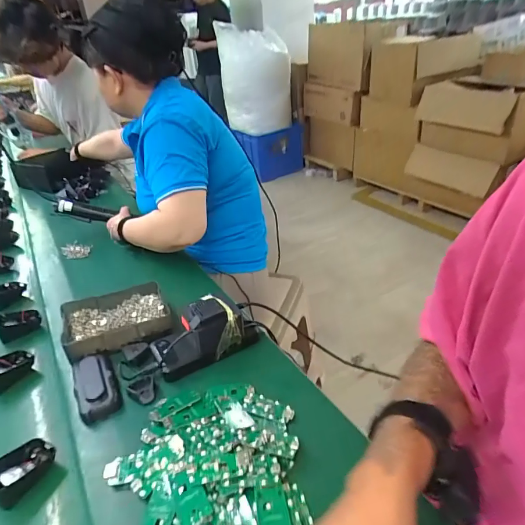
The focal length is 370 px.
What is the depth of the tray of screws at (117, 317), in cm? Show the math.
Endpoints: (61, 336), (169, 306)
True size ~ 18.5 cm
Size in pixels = sqrt((169 - 61)**2 + (336 - 306)**2) = 112 px
Depth = focal length * true size / size in pixels = 370 * 18.5 / 112 = 61.1 cm
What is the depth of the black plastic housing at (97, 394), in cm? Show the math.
Endpoints: (87, 356), (104, 419)
True size ~ 9.0 cm
Size in pixels = sqrt((104 - 87)**2 + (419 - 356)**2) = 65 px
Depth = focal length * true size / size in pixels = 370 * 9.0 / 65 = 51.2 cm
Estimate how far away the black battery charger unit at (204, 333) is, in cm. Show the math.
Endpoints: (153, 355), (243, 313)
True size ~ 14.7 cm
Size in pixels = sqrt((243 - 153)**2 + (355 - 313)**2) = 99 px
Depth = focal length * true size / size in pixels = 370 * 14.7 / 99 = 54.9 cm
